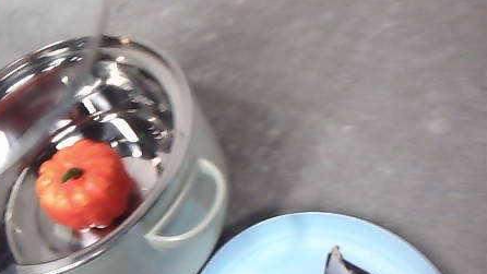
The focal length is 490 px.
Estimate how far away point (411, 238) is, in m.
0.396
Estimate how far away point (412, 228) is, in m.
0.400
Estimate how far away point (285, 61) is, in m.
0.539
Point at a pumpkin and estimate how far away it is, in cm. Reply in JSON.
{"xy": [83, 183], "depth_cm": 39.9}
